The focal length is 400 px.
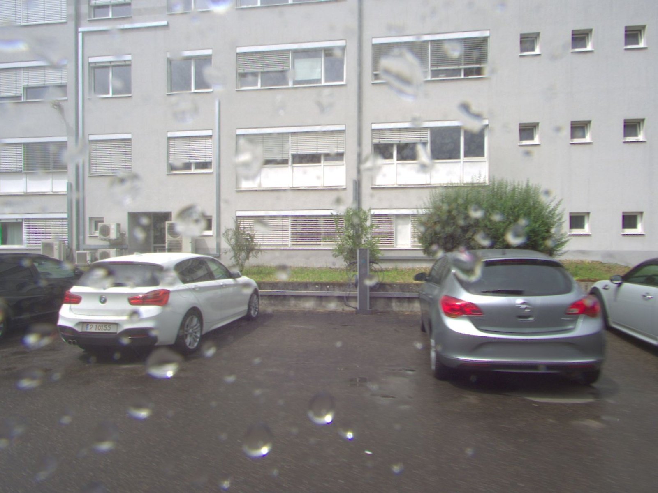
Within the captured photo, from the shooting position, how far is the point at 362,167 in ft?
49.8

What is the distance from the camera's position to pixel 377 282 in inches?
379

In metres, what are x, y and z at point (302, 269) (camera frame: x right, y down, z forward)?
(-0.93, 0.79, 14.36)

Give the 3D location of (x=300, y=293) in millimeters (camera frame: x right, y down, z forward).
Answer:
(-705, 1095, 9825)

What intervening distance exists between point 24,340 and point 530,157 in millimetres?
15139

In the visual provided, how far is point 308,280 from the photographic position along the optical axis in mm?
10370

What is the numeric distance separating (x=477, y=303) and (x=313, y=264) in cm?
1129

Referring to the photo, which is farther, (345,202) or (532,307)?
(345,202)

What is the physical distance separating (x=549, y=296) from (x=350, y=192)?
11435mm

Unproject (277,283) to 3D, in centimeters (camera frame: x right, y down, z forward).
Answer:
(-127, 87, 994)

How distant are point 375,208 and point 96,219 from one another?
1157cm

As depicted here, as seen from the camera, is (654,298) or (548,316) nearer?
(548,316)

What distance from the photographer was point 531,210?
973 centimetres

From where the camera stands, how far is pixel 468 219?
402 inches

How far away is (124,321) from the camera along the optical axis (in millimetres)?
5143

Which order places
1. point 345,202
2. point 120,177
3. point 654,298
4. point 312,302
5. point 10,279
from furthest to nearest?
point 120,177, point 345,202, point 312,302, point 10,279, point 654,298

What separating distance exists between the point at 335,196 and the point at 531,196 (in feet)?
23.9

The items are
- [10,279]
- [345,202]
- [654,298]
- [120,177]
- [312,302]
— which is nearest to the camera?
[654,298]

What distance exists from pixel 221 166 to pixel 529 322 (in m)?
13.9

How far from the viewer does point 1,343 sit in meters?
6.45

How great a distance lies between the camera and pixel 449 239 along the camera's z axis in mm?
10698

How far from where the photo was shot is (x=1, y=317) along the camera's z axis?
21.4 ft

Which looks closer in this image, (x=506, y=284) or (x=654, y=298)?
(x=506, y=284)
